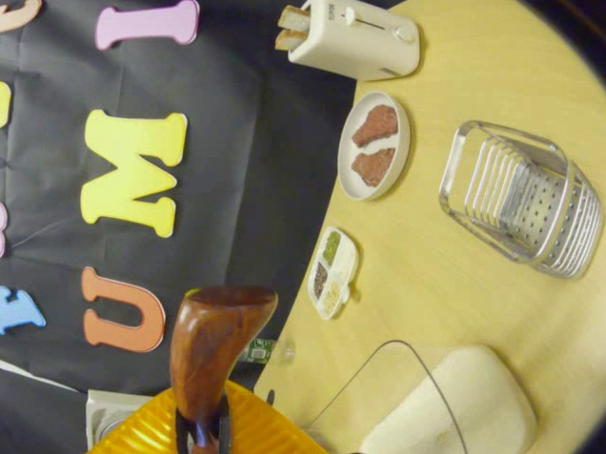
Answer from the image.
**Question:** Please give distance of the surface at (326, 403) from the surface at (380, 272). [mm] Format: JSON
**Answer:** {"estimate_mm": 267}

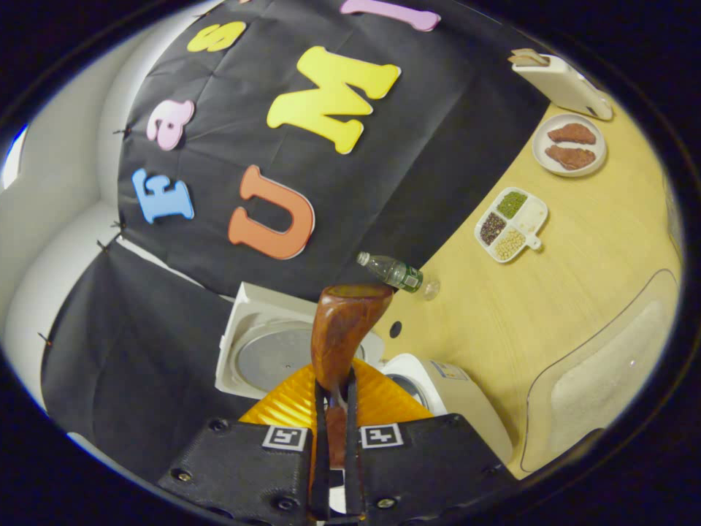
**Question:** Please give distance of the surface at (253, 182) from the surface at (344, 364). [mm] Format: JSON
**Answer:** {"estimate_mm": 708}

